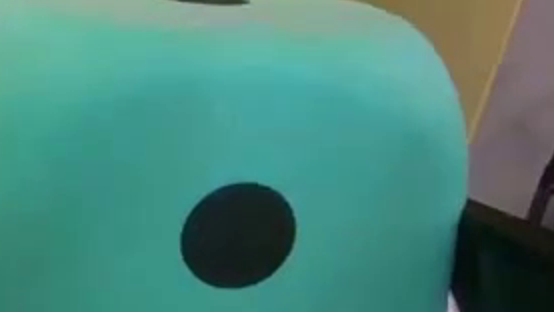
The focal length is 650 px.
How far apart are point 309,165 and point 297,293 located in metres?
0.020

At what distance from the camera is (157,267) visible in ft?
0.291

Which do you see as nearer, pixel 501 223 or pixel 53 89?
pixel 53 89

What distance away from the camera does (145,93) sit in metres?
0.081

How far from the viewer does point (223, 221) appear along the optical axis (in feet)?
0.294

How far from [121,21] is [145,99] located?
1.1 centimetres

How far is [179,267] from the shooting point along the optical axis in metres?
0.090

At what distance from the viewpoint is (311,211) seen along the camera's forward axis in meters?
0.094

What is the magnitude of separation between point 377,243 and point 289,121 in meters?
0.024

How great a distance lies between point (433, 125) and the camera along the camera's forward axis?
9.8 cm

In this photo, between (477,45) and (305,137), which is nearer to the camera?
(305,137)

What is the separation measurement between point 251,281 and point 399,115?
3.1cm

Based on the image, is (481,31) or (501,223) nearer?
(501,223)

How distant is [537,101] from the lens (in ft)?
5.906

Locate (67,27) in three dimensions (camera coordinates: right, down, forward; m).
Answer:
(-0.027, -0.017, 0.081)

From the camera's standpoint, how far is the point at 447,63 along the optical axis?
18.5 centimetres

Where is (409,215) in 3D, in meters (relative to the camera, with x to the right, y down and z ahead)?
(0.018, 0.008, 0.100)

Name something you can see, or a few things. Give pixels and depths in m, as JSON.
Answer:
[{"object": "teal die", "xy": [197, 215], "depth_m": 0.088}]
